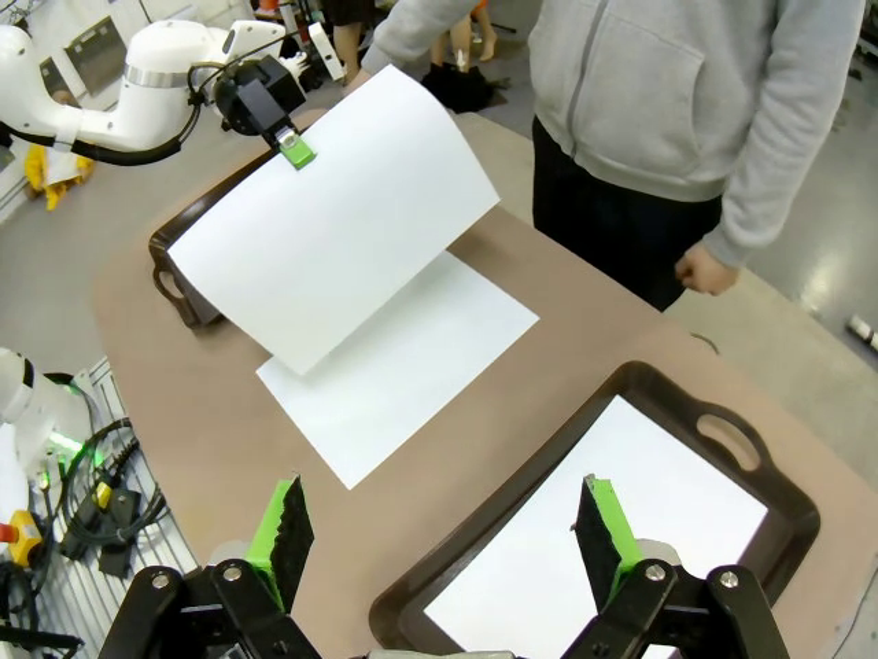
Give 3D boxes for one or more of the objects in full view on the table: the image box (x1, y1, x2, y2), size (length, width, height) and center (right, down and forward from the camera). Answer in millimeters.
1. brown plastic tray: [369, 362, 820, 655], [413, 292, 26], [171, 227, 400] mm

